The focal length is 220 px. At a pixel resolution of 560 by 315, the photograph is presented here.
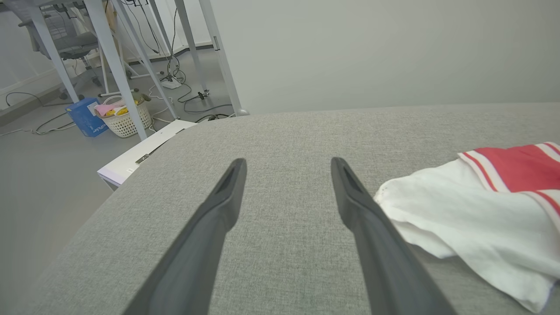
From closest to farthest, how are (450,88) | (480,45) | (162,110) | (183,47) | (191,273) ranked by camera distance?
(191,273)
(480,45)
(450,88)
(162,110)
(183,47)

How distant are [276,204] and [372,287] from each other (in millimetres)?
147

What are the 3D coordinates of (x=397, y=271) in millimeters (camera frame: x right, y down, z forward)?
(31, 32, 55)

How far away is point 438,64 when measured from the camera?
1.508 feet

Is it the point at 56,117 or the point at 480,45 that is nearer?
the point at 480,45

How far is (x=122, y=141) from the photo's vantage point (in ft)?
3.772

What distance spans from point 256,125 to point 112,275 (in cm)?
24.9

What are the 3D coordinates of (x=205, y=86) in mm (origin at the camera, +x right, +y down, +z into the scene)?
(-528, -463, 1514)

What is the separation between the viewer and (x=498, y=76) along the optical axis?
443 mm

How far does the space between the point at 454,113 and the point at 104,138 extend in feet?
5.145

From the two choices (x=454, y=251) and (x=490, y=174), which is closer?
(x=454, y=251)

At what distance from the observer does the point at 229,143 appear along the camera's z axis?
1.021 feet

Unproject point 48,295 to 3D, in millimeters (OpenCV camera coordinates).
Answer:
(-210, 132, 177)

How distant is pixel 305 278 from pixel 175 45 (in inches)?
120.72

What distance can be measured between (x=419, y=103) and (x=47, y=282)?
0.706 metres

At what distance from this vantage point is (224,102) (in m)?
1.371

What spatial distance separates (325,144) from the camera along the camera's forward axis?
26.5 cm

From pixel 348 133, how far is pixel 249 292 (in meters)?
0.210

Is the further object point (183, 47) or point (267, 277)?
point (183, 47)

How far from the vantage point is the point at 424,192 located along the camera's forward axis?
0.587 ft

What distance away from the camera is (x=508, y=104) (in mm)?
294

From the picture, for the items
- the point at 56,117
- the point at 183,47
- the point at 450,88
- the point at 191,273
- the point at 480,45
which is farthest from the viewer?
the point at 183,47

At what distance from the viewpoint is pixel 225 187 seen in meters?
0.084
